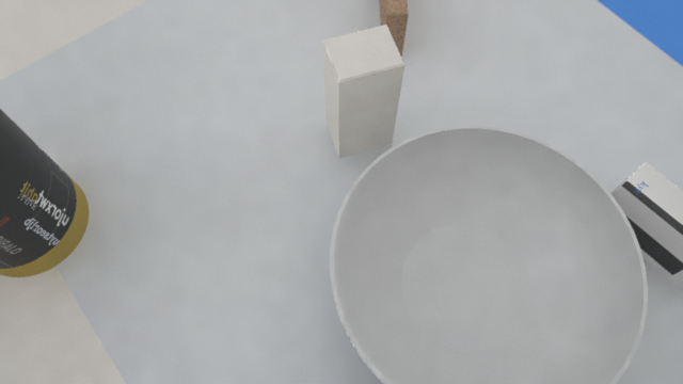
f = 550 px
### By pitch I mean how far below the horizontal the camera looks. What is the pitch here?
65°

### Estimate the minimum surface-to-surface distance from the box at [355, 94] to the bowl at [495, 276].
0.021 meters

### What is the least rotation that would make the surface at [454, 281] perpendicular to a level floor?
90°

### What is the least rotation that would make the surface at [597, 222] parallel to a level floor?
68°

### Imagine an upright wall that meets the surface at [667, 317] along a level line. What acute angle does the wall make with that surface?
90°

